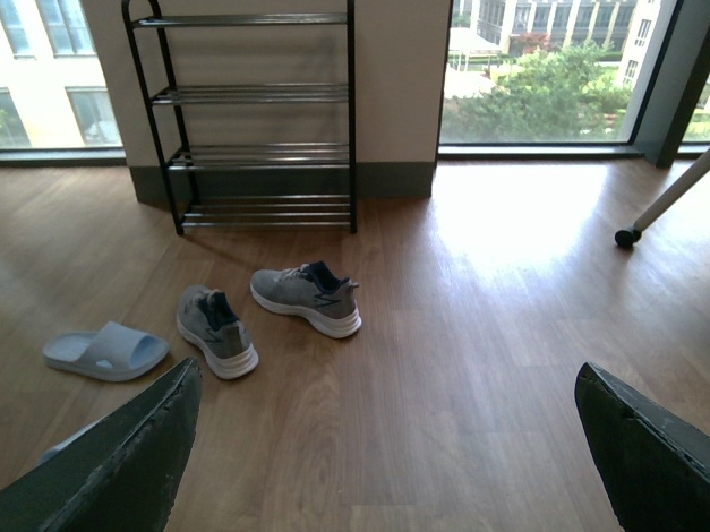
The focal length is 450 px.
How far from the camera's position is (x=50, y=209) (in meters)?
1.334

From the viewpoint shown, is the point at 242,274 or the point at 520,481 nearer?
the point at 520,481

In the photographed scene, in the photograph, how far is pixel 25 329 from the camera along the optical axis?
0.877 meters

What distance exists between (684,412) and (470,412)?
0.348m

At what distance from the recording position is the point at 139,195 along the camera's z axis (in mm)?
1400

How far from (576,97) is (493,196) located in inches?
25.42

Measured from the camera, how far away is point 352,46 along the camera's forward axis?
3.368ft

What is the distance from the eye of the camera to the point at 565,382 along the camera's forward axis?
775 mm

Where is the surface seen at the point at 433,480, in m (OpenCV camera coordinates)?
(0.109, 0.301, 0.625)

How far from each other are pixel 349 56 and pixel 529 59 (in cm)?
92.0

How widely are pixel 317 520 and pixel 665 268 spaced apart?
98.9 centimetres

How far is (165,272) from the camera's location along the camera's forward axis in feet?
3.463

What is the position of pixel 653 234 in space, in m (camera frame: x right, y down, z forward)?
(0.811, -0.084, 1.219)

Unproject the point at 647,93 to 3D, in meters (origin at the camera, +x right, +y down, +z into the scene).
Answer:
(1.063, -0.628, 1.640)

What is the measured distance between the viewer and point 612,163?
1691 mm

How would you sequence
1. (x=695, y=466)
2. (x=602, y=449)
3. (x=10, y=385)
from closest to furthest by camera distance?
(x=695, y=466)
(x=602, y=449)
(x=10, y=385)

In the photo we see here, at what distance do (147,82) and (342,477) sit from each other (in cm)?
108.8

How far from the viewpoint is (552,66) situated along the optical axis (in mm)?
1650

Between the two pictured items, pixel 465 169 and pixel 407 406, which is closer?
pixel 407 406

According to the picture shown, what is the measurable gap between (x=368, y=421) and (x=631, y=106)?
164.6 centimetres

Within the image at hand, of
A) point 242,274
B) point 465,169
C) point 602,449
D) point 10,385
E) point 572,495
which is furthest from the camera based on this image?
point 465,169

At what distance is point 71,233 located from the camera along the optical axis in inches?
47.57
